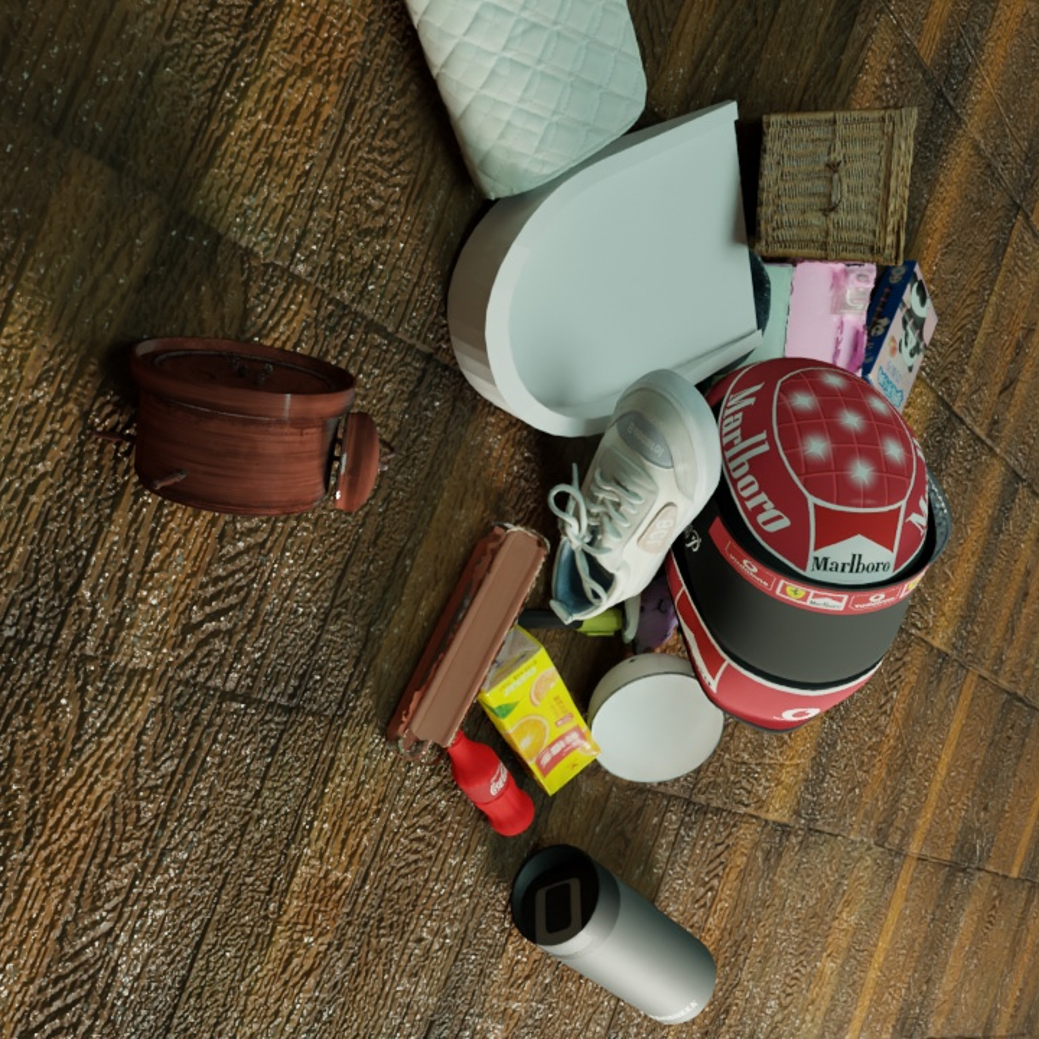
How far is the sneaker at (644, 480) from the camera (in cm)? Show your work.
Opposite edges: (702, 396), (548, 606)
True size across the view: about 18.8 cm
Size in the image = sqrt((702 - 548)^2 + (606 - 396)^2) = 260 px
Focal length: about 1320 px
Depth = focal length * true size / size in the image = 1320 * 18.8 / 260 = 95.4 cm
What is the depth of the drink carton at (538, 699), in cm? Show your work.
Opposite edges: (505, 637), (593, 761)
True size across the view: about 11.7 cm
Size in the image = sqrt((593 - 505)^2 + (761 - 637)^2) = 152 px
Depth = focal length * true size / size in the image = 1320 * 11.7 / 152 = 101.6 cm
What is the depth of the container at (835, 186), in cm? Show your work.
Opposite edges: (757, 186), (908, 186)
True size across the view: about 12.0 cm
Size in the image = 908 - 757 = 151 px
Depth = focal length * true size / size in the image = 1320 * 12.0 / 151 = 104.9 cm
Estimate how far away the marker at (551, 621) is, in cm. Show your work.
Opposite edges: (516, 622), (625, 622)
True size across the view: about 8.6 cm
Size in the image = 625 - 516 = 109 px
Depth = focal length * true size / size in the image = 1320 * 8.6 / 109 = 104.1 cm
